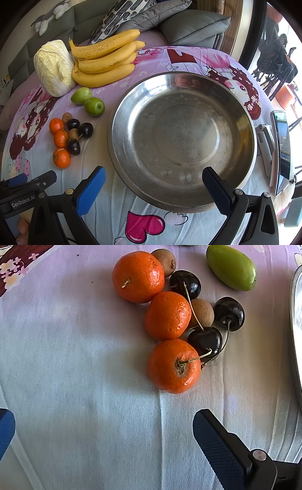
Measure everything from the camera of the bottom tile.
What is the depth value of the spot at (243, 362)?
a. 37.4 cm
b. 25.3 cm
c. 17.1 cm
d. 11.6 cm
c
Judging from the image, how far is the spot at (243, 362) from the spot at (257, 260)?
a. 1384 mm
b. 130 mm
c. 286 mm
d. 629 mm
b
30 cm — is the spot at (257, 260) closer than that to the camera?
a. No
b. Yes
b
